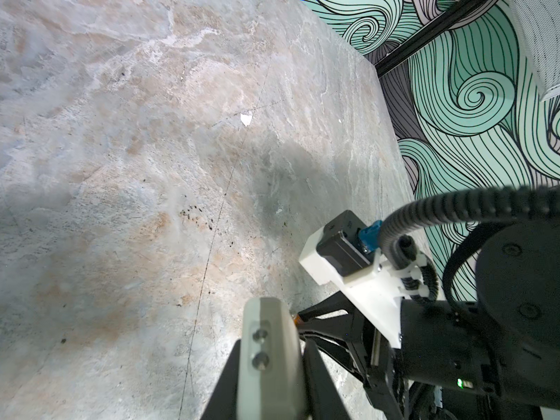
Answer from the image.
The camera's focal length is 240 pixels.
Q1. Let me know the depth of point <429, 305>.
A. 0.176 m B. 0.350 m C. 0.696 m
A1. A

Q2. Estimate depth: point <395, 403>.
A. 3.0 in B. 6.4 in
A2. B

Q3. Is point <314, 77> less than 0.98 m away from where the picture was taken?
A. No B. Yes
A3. B

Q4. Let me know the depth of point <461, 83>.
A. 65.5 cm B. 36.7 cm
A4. A

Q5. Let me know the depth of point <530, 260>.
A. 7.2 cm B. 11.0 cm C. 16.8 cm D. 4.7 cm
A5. B

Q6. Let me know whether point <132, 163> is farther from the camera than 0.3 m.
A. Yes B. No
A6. B

